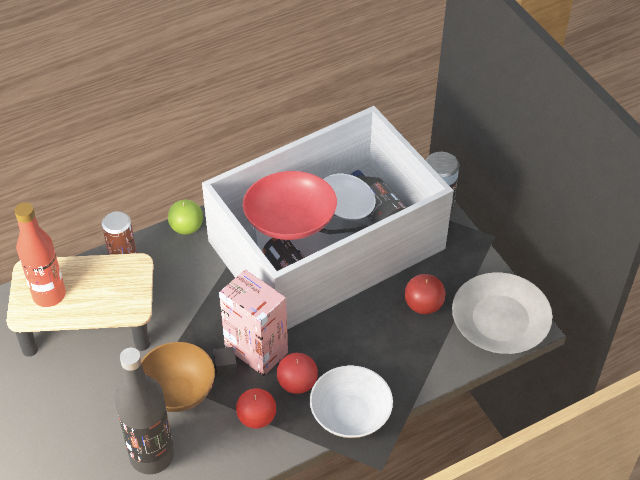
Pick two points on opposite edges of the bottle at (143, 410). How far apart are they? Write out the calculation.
True span ≈ 7.4 cm
Edges: (118, 415), (165, 406)
Span in the image = sqrt((165 - 118)^2 + (415 - 406)^2) = 48 px
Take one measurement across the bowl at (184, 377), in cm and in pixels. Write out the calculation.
True span ≈ 12.0 cm
Edges: (165, 344), (199, 402)
Span in the image = sqrt((199 - 165)^2 + (402 - 344)^2) = 67 px
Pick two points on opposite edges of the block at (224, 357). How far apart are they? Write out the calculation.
True span ≈ 5.0 cm
Edges: (223, 348), (227, 375)
Span in the image = sqrt((227 - 223)^2 + (375 - 348)^2) = 27 px
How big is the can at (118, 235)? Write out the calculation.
True span ≈ 7.9 cm
Edges: (114, 212), (122, 253)
Span in the image = sqrt((122 - 114)^2 + (253 - 212)^2) = 42 px
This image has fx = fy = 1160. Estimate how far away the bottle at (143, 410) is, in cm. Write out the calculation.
Distance = focal length * true span / span in the image = 1160 * 7.4 / 48 = 178.8 cm
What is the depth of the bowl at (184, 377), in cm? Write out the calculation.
Distance = focal length * true span / span in the image = 1160 * 12.0 / 67 = 207.8 cm
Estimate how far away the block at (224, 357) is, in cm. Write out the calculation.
Distance = focal length * true span / span in the image = 1160 * 5.0 / 27 = 214.8 cm
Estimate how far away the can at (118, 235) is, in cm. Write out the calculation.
Distance = focal length * true span / span in the image = 1160 * 7.9 / 42 = 218.2 cm
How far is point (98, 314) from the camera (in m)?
2.043
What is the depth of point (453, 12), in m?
2.256
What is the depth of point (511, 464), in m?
1.783
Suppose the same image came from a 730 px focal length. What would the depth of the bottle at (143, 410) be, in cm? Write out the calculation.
Distance = focal length * true span / span in the image = 730 * 7.4 / 48 = 112.5 cm
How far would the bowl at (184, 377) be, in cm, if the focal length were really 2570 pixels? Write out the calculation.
Distance = focal length * true span / span in the image = 2570 * 12.0 / 67 = 460.3 cm
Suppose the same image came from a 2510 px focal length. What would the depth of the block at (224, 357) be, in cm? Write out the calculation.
Distance = focal length * true span / span in the image = 2510 * 5.0 / 27 = 464.8 cm
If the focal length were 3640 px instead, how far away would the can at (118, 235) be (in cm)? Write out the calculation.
Distance = focal length * true span / span in the image = 3640 * 7.9 / 42 = 684.7 cm
